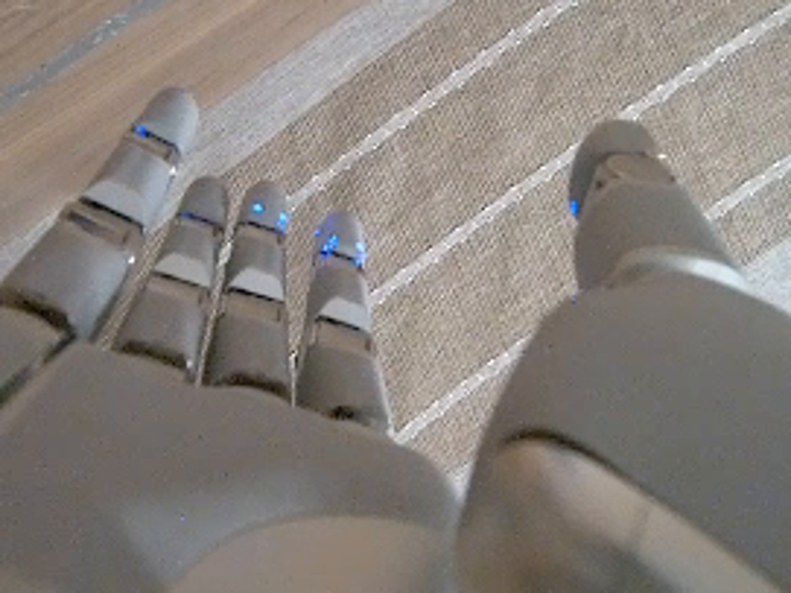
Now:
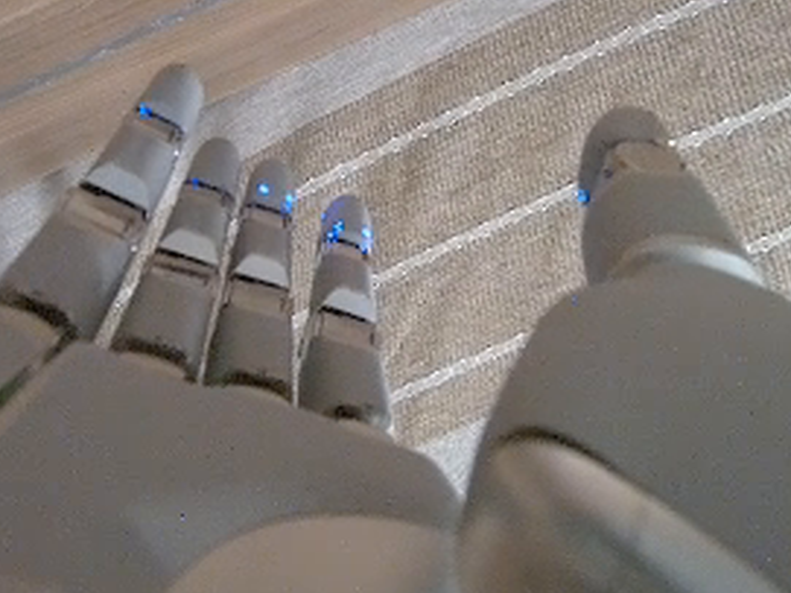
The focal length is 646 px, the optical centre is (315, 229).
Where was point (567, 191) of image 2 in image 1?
[512, 194]
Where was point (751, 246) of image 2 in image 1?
[712, 214]
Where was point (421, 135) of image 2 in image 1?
[345, 165]
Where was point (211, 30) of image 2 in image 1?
[76, 96]
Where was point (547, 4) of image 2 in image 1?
out of view
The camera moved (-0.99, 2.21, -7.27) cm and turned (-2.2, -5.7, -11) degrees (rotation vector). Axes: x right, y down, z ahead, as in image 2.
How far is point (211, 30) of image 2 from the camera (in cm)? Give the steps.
Match in image 1: (76, 96)
Lens distortion: small, but non-square pixels can throw off triangulation
Depth by eye ≈ 44.7 cm
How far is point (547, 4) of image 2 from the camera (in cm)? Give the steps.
Match in image 1: out of view, so can't triangulate
Depth by eye ≈ 60.2 cm
